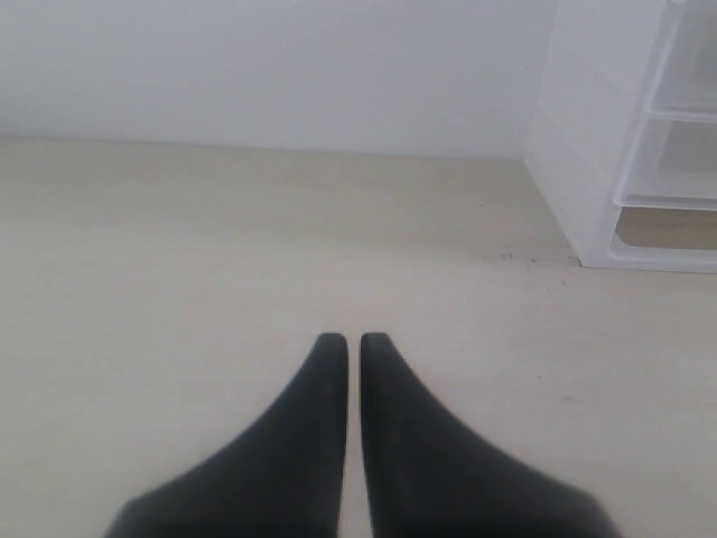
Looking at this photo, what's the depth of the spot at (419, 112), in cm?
62.0 centimetres
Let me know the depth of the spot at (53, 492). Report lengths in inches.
11.0 inches
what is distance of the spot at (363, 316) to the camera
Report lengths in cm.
40.2 centimetres
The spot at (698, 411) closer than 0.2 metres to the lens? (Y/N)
N
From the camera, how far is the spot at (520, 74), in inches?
23.3 inches
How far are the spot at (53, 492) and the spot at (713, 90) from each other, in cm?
47.6 centimetres
